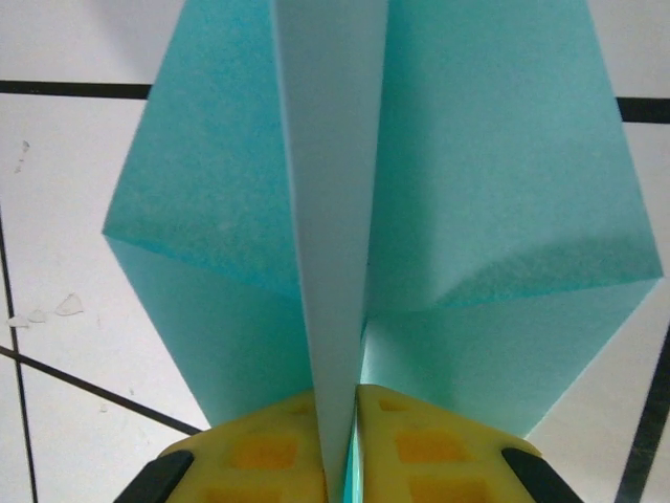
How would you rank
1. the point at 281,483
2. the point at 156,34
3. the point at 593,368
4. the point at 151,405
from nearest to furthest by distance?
the point at 281,483, the point at 593,368, the point at 156,34, the point at 151,405

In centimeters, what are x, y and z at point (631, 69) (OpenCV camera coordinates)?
(4.9, -3.1, 6.7)

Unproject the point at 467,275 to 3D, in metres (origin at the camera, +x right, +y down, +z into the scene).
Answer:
(0.023, 0.003, 0.073)

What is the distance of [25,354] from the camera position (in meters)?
0.159

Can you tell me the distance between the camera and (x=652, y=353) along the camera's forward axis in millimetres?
75

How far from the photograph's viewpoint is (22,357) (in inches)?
6.32

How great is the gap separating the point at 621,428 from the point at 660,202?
44mm

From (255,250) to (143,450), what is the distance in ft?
0.363

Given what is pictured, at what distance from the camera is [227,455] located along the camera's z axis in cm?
6.6

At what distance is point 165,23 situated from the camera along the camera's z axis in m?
0.102

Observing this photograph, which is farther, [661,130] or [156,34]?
[156,34]

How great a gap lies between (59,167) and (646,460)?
0.169 meters

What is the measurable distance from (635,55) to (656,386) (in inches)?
2.30

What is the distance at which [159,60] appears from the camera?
105 millimetres

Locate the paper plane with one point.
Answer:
(482, 177)

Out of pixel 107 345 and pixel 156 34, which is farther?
pixel 107 345

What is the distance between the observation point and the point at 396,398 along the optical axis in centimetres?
8.2

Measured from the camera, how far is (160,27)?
4.04 inches
